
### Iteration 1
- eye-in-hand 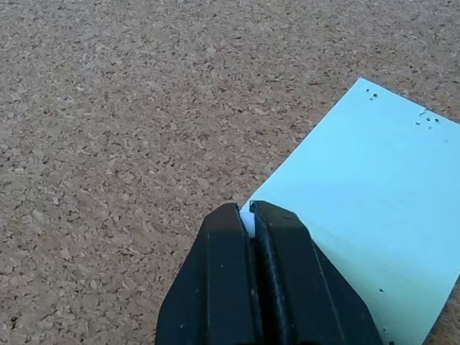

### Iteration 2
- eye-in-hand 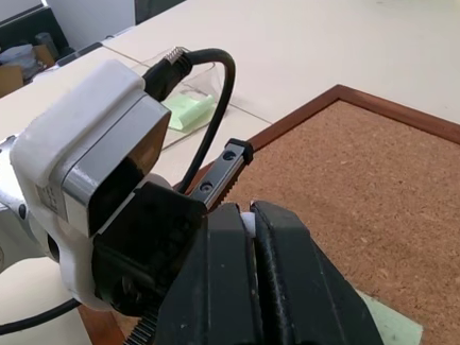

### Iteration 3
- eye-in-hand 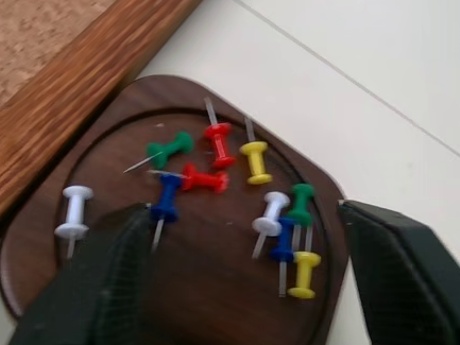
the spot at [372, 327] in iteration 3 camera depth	0.087 m
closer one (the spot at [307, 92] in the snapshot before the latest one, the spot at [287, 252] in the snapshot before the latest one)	The spot at [287, 252] in the snapshot before the latest one
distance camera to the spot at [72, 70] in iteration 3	0.122 m
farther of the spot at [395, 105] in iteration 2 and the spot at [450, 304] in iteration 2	The spot at [395, 105] in iteration 2
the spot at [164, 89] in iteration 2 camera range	0.147 m
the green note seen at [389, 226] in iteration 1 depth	0.108 m
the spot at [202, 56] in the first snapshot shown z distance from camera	0.144 m
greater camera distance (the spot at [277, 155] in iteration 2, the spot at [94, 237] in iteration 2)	The spot at [277, 155] in iteration 2
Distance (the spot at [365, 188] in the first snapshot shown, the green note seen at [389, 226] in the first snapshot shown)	0.012 m
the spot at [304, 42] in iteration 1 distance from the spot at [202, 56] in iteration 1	0.036 m
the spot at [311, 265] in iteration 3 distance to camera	0.136 m
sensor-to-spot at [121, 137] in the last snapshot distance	0.125 m
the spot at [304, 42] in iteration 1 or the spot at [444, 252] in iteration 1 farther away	The spot at [304, 42] in iteration 1
